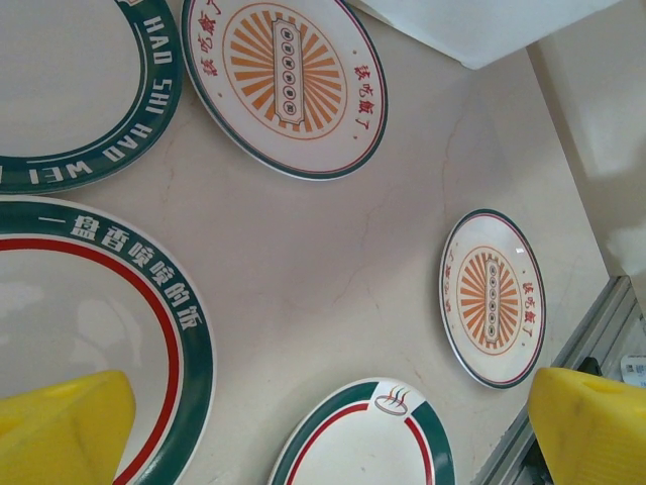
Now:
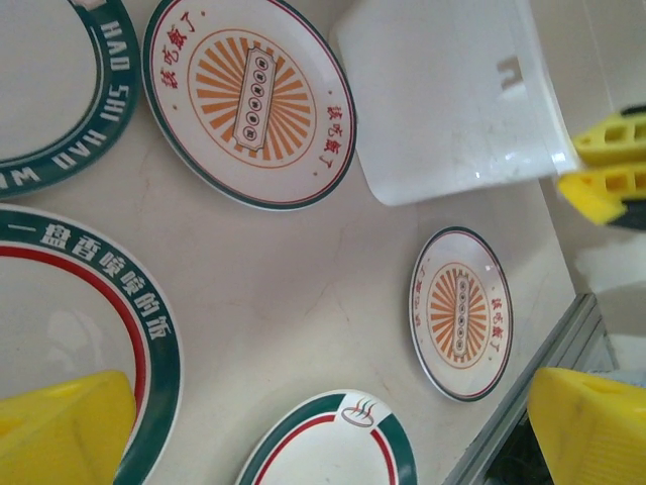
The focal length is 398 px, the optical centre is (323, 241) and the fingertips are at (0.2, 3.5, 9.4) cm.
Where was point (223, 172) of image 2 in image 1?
[271, 149]
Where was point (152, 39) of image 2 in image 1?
[188, 29]
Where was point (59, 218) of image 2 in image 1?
[89, 210]
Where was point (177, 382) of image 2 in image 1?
[210, 372]
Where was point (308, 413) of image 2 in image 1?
[341, 402]
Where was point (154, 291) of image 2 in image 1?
[184, 281]
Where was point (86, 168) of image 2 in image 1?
[135, 159]
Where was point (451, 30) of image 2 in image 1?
out of view
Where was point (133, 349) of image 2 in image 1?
[165, 339]
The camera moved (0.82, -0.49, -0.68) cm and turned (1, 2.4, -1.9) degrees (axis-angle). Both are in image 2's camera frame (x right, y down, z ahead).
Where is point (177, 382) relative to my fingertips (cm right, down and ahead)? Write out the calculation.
Match in image 1: (210, 372)
Lens distortion: small
Corrected for the turn = (210, 372) rotated by (-1, -2.4, 1.9) degrees = (187, 377)
Shift in x = 187 - 177 = 10 px
Pixels from centre = 187 - 323 = -136 px
Depth = (focal length * move right - pixels from centre * move ahead) / shift = (398 * 0.82 - (-136) * (-0.68)) / 10 = (326.36 - 92.48) / 10 = 233.88 / 10 = 23.4 cm
Right of the camera = (x - centre x) * depth / focal length = (177 - 323) * 23.4 / 398 = -8.6 cm
Down from the camera = (y - centre y) * depth / focal length = (382 - 241) * 23.4 / 398 = 8.3 cm
Offset = (right, down, depth) - fingertips = (-8.6, 8.3, 23.4) - (0.2, 3.5, 9.4) = (-8.8, 4.8, 14.0) cm
If I closed now, would that point be between the fingertips? no
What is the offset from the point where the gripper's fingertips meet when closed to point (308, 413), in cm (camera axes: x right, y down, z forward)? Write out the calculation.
Match in image 1: (341, 402)
Lens distortion: small
Corrected for the turn = (341, 402) rotated by (-1, -2.4, 1.9) degrees = (319, 410)
Shift in x = 319 - 308 = 11 px
Pixels from centre = 319 - 323 = -4 px
Depth = (focal length * move right - pixels from centre * move ahead) / shift = (398 * 0.82 - (-4) * (-0.68)) / 11 = (326.36 - 2.72) / 11 = 323.64 / 11 = 29.4 cm
Right of the camera = (x - centre x) * depth / focal length = (308 - 323) * 29.4 / 398 = -1.1 cm
Down from the camera = (y - centre y) * depth / focal length = (413 - 241) * 29.4 / 398 = 12.7 cm
Offset = (right, down, depth) - fingertips = (-1.1, 12.7, 29.4) - (0.2, 3.5, 9.4) = (-1.3, 9.2, 20.0) cm
If I closed now, would that point be between the fingertips? no
